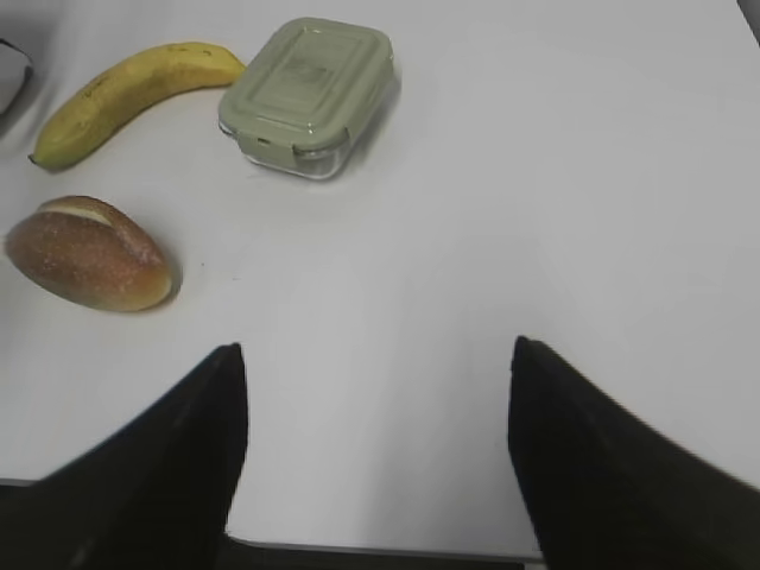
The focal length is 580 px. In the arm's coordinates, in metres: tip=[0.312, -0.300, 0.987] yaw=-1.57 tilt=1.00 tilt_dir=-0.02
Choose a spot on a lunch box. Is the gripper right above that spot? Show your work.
Lunch box: at (309, 88)
Going straight down, the gripper lands at: (358, 545)
Gap right in the image ≈ -0.037 m
Gap up in the image ≈ 0.304 m
Image right, in the arm's axes = (cos(yaw), sin(yaw)) = (cos(-1.57), sin(-1.57)) = (0.001, -1.000)
Image up, in the arm's axes = (-sin(yaw), cos(yaw)) = (1.000, 0.001)
Move = gap right × image right + gap up × image up = -0.037 × (0.001, -1.000) + 0.304 × (1.000, 0.001) = (0.304, 0.037) m
New position = tip + move = (0.312, -0.300) + (0.304, 0.037) = (0.616, -0.263) m
Distance to move = √(0.304² + 0.037²) = 0.306 m
Lined up (within 0.02 m)? 0.306 ≥ 0.02, so no
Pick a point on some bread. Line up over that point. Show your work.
Bread: at (87, 254)
Going straight down, the gripper lands at: (358, 545)
Gap right in the image ≈ -0.169 m
Gap up in the image ≈ 0.163 m
Image right, in the arm's axes = (cos(yaw), sin(yaw)) = (cos(-1.57), sin(-1.57)) = (0.001, -1.000)
Image up, in the arm's axes = (-sin(yaw), cos(yaw)) = (1.000, 0.001)
Move = gap right × image right + gap up × image up = -0.169 × (0.001, -1.000) + 0.163 × (1.000, 0.001) = (0.163, 0.169) m
New position = tip + move = (0.312, -0.300) + (0.163, 0.169) = (0.475, -0.131) m
Distance to move = √(0.163² + 0.169²) = 0.235 m
Lined up to begin with (within 0.02 m)? 0.235 ≥ 0.02, so no
